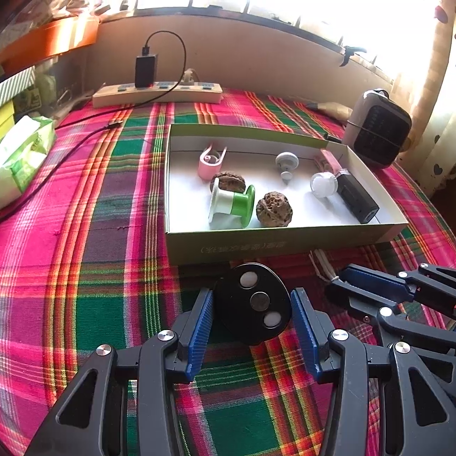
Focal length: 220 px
Would the black oval disc need a longer hook than the power strip to pull it in to the camera? Answer in JSON.
Answer: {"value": "no"}
Does the power strip miss out on being the less distant of it and the black oval disc from the lens? Answer in JSON.
Answer: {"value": "yes"}
